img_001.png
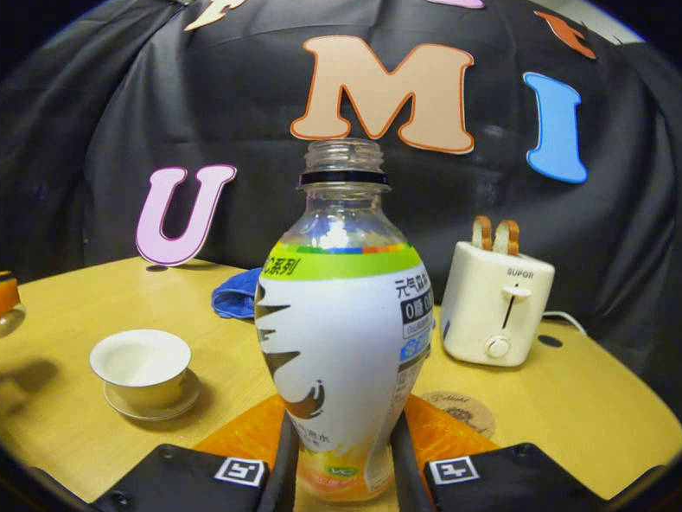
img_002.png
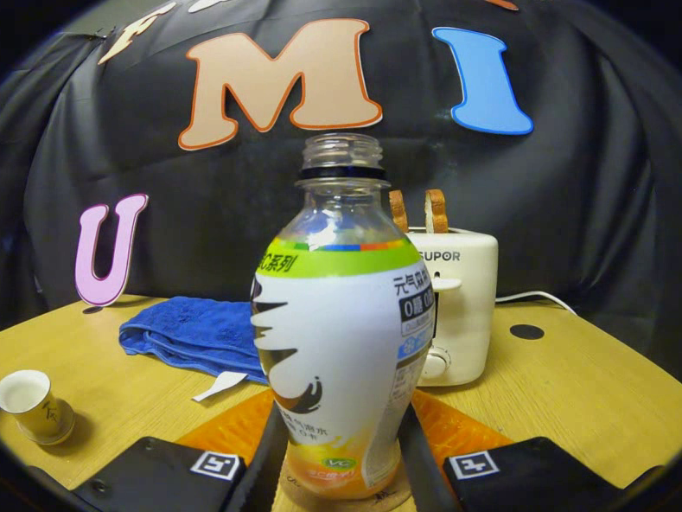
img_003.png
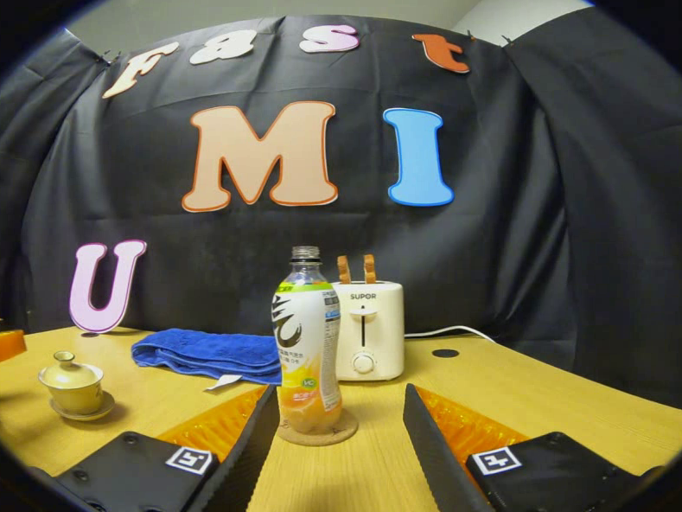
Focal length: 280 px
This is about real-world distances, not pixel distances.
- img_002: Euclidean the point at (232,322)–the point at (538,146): 665 mm
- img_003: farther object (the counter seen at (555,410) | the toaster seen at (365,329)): The toaster
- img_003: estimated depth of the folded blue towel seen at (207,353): 431 mm
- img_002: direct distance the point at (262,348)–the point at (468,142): 536 mm
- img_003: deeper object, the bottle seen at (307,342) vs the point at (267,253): The point at (267,253)
